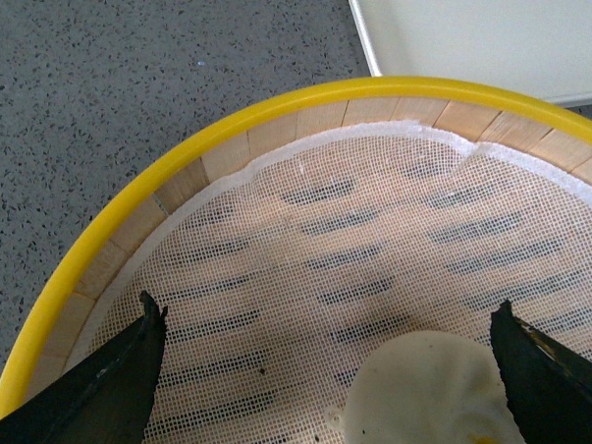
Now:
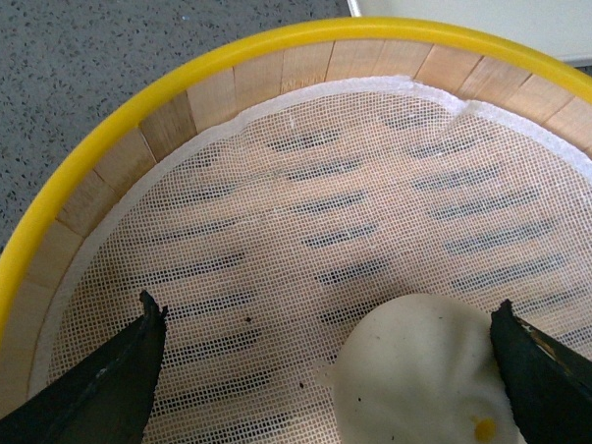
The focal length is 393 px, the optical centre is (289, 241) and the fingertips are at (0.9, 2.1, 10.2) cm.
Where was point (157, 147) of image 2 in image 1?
[171, 207]
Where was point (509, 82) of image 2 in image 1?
[529, 134]
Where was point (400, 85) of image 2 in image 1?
[409, 129]
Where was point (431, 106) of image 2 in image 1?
[441, 147]
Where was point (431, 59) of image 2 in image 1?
[447, 113]
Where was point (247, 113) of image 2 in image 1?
[257, 161]
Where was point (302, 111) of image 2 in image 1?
[312, 156]
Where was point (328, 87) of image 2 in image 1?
[337, 133]
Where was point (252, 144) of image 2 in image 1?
[263, 191]
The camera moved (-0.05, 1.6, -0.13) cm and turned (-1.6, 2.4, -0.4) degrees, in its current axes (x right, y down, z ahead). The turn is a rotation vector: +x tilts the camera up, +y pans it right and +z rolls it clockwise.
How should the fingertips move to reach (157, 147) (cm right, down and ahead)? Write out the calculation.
Match in image 1: (171, 207)
Lens distortion: small
Corrected for the turn = (171, 207) rotated by (1.6, -2.4, 0.4) degrees = (153, 194)
Disparity in y = 194 − 147 = 47 px
Pixels from centre = 194 − 241 = -47 px
Depth = (focal length × move down − pixels from centre × move ahead) ÷ disparity = (393 × 1.6 − (-47) × (-0.13)) ÷ 47 = (628.8 − 6.11) ÷ 47 = 622.69 ÷ 47 = 13.2 cm
Right of the camera = (x − centre x) × depth ÷ focal length = (157 − 289) × 13.2 ÷ 393 = -4.4 cm
Down from the camera = (y − centre y) × depth ÷ focal length = (147 − 241) × 13.2 ÷ 393 = -3.2 cm
Offset = (right, down, depth) − fingertips = (-4.4, -3.2, 13.2) − (0.9, 2.1, 10.2) = (-5.3, -5.3, 3.0) cm
Between the fingers? no
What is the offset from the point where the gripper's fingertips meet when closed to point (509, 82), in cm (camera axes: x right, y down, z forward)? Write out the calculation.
Match in image 1: (529, 134)
Lens distortion: small
Corrected for the turn = (529, 134) rotated by (1.6, -2.4, 0.4) degrees = (509, 126)
Disparity in y = 126 − 82 = 44 px
Pixels from centre = 126 − 241 = -115 px
Depth = (focal length × move down − pixels from centre × move ahead) ÷ disparity = (393 × 1.6 − (-115) × (-0.13)) ÷ 44 = (628.8 − 14.95) ÷ 44 = 613.85 ÷ 44 = 14.0 cm
Right of the camera = (x − centre x) × depth ÷ focal length = (509 − 289) × 14.0 ÷ 393 = 7.8 cm
Down from the camera = (y − centre y) × depth ÷ focal length = (82 − 241) × 14.0 ÷ 393 = -5.7 cm
Offset = (right, down, depth) − fingertips = (7.8, -5.7, 14.0) − (0.9, 2.1, 10.2) = (6.9, -7.8, 3.8) cm
Between the fingers? no
